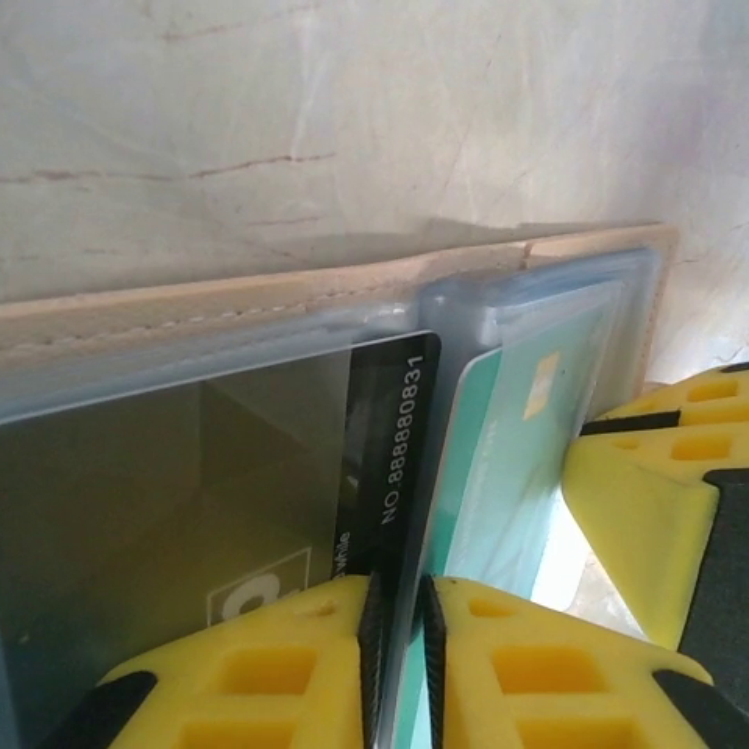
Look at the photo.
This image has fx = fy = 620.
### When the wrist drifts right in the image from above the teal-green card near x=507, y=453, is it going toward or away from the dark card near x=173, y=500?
Away from.

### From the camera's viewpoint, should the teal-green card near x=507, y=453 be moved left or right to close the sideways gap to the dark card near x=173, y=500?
Left.

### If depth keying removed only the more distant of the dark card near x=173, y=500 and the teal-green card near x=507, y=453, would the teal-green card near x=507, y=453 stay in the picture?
No.

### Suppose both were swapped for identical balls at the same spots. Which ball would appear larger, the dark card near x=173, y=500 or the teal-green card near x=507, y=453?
The dark card.

